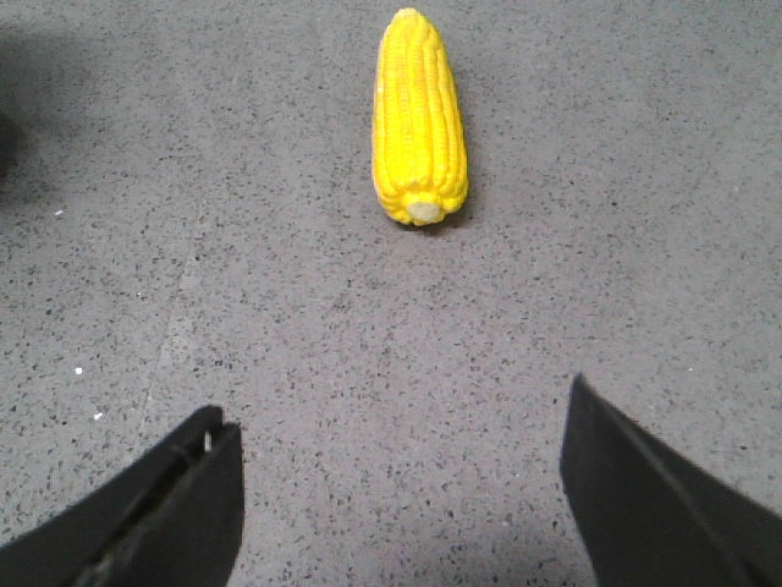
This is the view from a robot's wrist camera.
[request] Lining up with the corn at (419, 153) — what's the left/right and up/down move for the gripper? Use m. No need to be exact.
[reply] 0.01 m right, 0.02 m up.
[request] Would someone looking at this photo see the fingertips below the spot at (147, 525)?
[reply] No.
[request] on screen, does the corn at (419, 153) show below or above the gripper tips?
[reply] Above.
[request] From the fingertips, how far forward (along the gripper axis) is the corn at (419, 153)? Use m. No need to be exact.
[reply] About 0.22 m.
